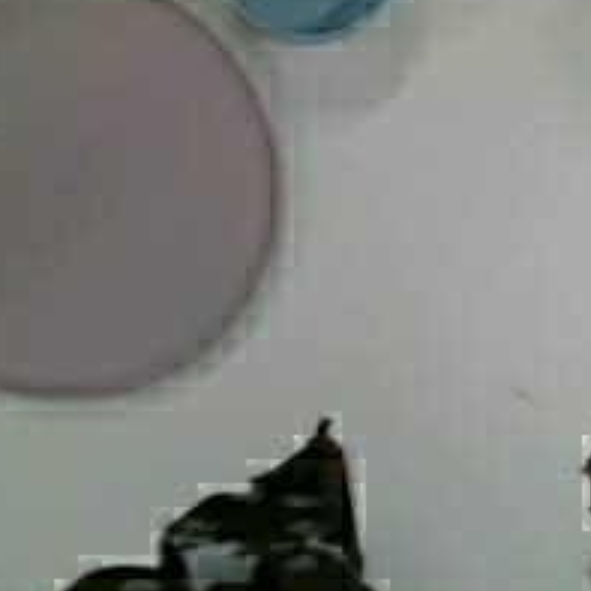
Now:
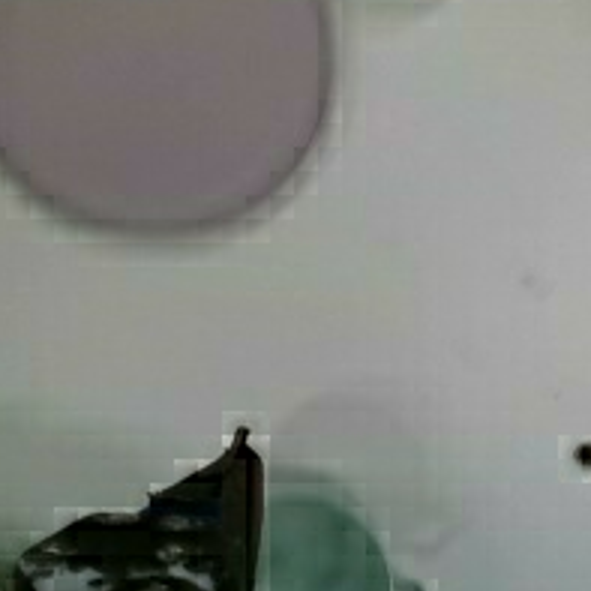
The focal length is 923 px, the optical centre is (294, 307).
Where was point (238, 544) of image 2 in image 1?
on the gripper
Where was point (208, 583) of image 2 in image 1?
on the gripper
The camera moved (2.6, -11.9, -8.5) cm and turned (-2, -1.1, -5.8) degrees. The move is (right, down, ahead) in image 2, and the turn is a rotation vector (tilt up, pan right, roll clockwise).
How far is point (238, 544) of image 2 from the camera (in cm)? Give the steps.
Match in image 1: it moves with the camera, so can't triangulate
Depth by eye ≈ 12.1 cm
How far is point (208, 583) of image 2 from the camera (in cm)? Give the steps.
Match in image 1: it moves with the camera, so can't triangulate
Depth by eye ≈ 11.1 cm
